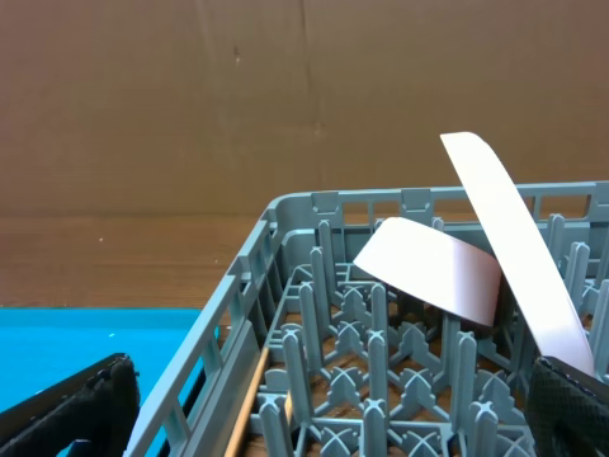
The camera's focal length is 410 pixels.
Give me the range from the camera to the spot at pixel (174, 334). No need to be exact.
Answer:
42 cm
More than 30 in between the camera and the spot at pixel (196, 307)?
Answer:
no
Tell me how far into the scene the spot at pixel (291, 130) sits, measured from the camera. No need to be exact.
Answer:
60 cm
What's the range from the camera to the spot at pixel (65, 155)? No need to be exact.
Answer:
72 cm
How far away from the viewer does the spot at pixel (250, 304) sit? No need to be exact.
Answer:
34 cm
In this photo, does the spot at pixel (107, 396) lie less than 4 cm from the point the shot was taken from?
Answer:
no
